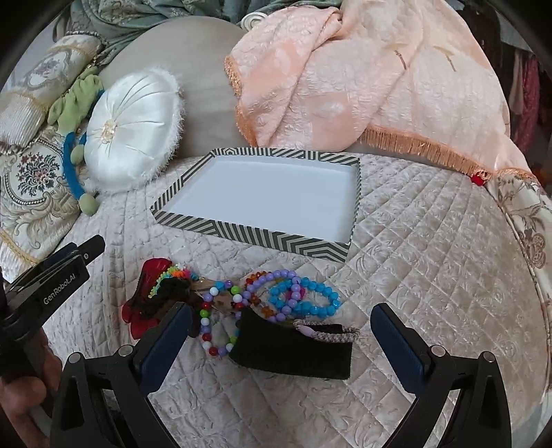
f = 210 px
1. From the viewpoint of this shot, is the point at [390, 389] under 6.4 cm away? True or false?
False
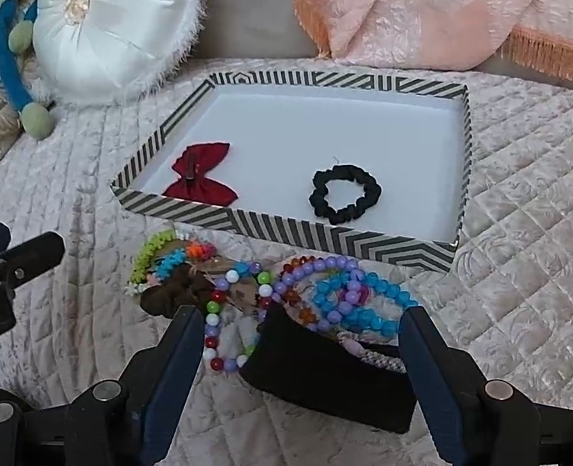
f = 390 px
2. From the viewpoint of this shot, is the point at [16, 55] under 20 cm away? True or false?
False
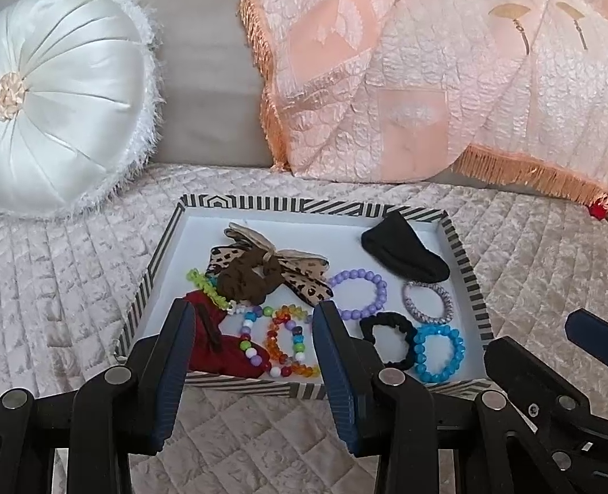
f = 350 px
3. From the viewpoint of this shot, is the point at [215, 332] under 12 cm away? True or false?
False
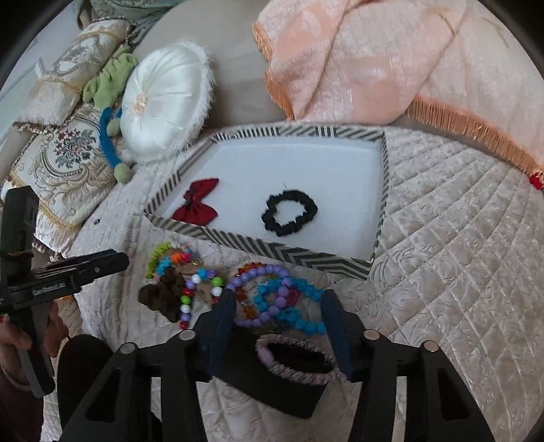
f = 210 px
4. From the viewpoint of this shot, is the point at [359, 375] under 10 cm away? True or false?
True
